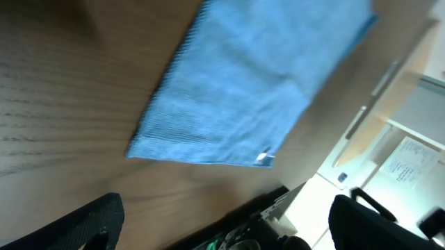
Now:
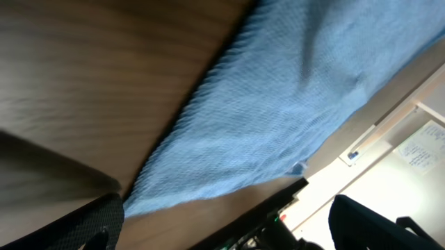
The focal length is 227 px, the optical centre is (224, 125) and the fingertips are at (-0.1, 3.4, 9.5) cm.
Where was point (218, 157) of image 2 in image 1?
[189, 121]
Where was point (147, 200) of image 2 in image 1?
[145, 140]
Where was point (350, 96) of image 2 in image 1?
[287, 92]
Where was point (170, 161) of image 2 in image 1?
[158, 112]
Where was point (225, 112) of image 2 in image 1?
[187, 82]
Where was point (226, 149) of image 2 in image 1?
[193, 115]
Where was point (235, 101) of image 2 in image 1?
[193, 77]
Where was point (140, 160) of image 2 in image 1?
[141, 107]
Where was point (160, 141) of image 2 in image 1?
[153, 94]
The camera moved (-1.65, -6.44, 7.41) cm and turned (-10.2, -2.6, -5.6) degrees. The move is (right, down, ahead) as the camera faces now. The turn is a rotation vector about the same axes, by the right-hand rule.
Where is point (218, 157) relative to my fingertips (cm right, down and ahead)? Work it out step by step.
In image 1: (189, 121)
Lens distortion: small
With the camera's turn undone = (189, 121) rotated by (10.2, 2.6, 5.6) degrees = (201, 77)
Disparity in y = 77 - 157 = -80 px
Pixels from centre = 77 - 125 = -48 px
Depth = (focal length * move down - pixels from centre * move ahead) / disparity = (227 * (-6.44) - (-48) * 7.41) / (-80) = (-1461.88 - (-355.68)) / (-80) = -1106.2 / (-80) = 13.8 cm
Right of the camera = (x - centre x) * depth / focal length = (218 - 224) * 13.8 / 227 = -0.4 cm
Down from the camera = (y - centre y) * depth / focal length = (157 - 125) * 13.8 / 227 = 1.9 cm
From the fingertips = (right, down, depth) - fingertips = (-0.4, 1.9, 13.8) - (-0.1, 3.4, 9.5) = (-0.3, -1.5, 4.3) cm
If I closed now, would that point be between the fingertips? no
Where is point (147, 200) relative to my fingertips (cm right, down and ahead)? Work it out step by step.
In image 1: (145, 140)
Lens distortion: small
With the camera's turn undone = (145, 140) rotated by (10.2, 2.6, 5.6) degrees = (157, 92)
Disparity in y = 92 - 200 = -108 px
Pixels from centre = 92 - 125 = -33 px
Depth = (focal length * move down - pixels from centre * move ahead) / disparity = (227 * (-6.44) - (-33) * 7.41) / (-108) = (-1461.88 - (-244.53)) / (-108) = -1217.35 / (-108) = 11.3 cm
Right of the camera = (x - centre x) * depth / focal length = (147 - 224) * 11.3 / 227 = -3.8 cm
Down from the camera = (y - centre y) * depth / focal length = (200 - 125) * 11.3 / 227 = 3.7 cm
From the fingertips = (right, down, depth) - fingertips = (-3.8, 3.7, 11.3) - (-0.1, 3.4, 9.5) = (-3.7, 0.3, 1.8) cm
If I closed now, would that point be between the fingertips? maybe
